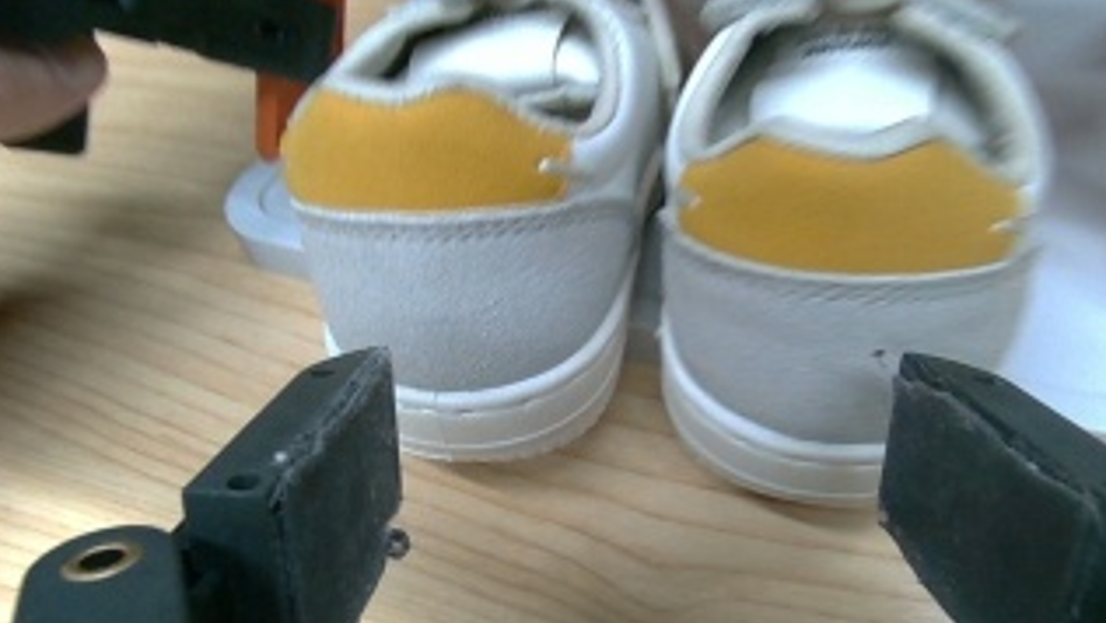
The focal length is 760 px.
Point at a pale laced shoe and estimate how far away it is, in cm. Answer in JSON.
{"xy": [855, 166], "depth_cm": 10.7}
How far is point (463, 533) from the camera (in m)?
0.158
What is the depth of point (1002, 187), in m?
0.109
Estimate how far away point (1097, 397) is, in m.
0.148
